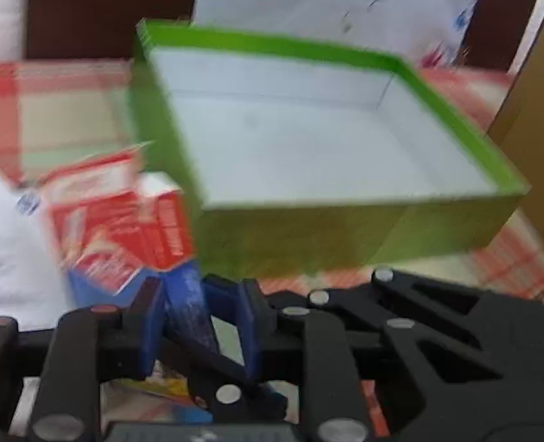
<question>Give me the range from the camera to the surface at (256, 264). In cm, please. No need to be exact.</question>
<answer>27 centimeters</answer>
<question>Which is closer to the camera if you compare the surface at (75, 334) and the green box near (341, 174)?</question>
<answer>The surface at (75, 334)</answer>
<question>Who's closer to the camera, the surface at (209, 105) or the surface at (332, 219)?</question>
<answer>The surface at (332, 219)</answer>
